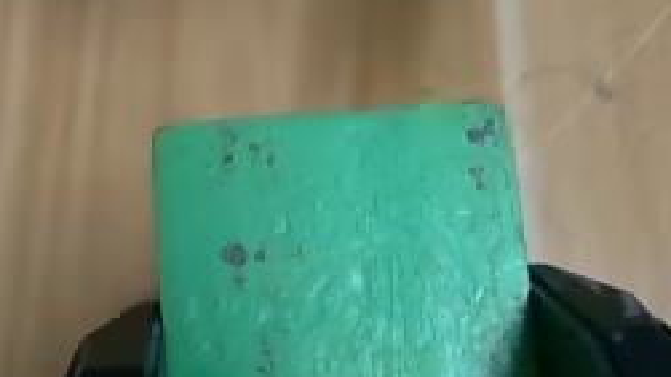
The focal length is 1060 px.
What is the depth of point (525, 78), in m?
0.261
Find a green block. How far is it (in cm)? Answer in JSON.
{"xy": [340, 249], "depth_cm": 12.0}
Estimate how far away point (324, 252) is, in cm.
12.0
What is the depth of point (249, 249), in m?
0.121
